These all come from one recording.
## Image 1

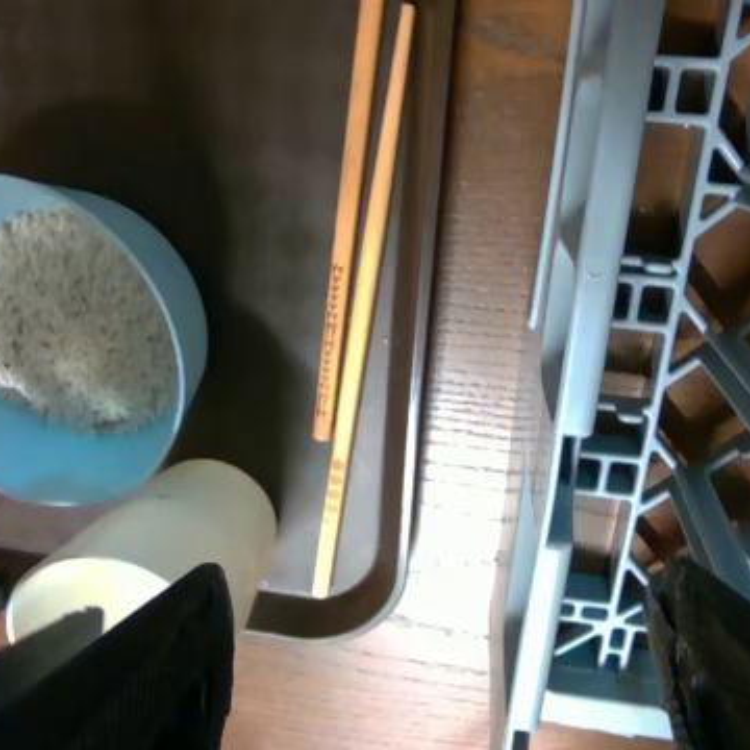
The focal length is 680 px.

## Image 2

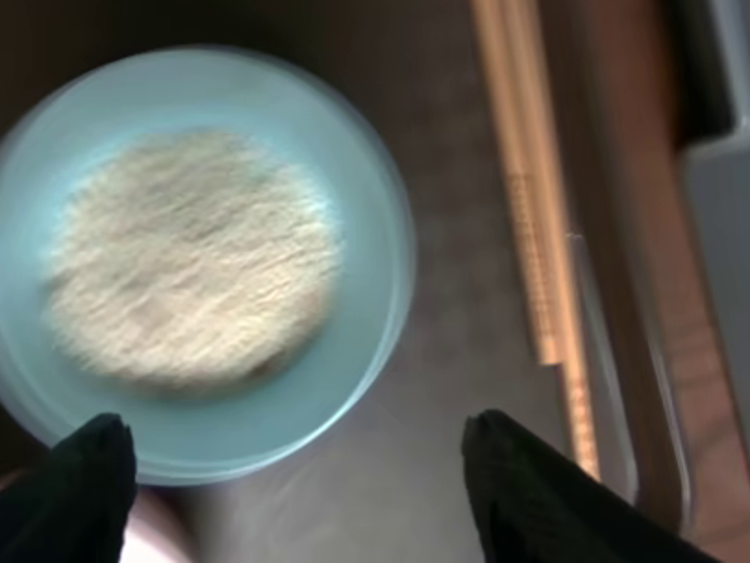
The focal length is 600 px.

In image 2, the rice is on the left.
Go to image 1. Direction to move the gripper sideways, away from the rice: right.
